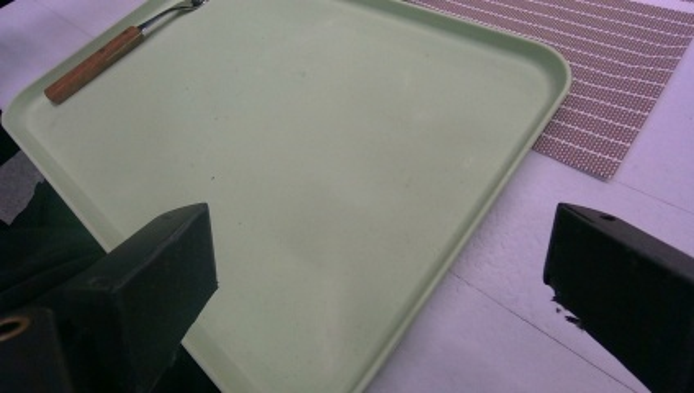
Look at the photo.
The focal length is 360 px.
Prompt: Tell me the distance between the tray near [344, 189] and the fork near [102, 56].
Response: Roughly 27 centimetres in a straight line.

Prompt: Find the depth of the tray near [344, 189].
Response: Roughly 21 centimetres.

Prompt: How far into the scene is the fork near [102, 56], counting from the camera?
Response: 32 centimetres or so.

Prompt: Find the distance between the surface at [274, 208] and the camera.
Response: 21 centimetres or so.

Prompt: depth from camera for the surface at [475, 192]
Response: Depth: 19 centimetres.

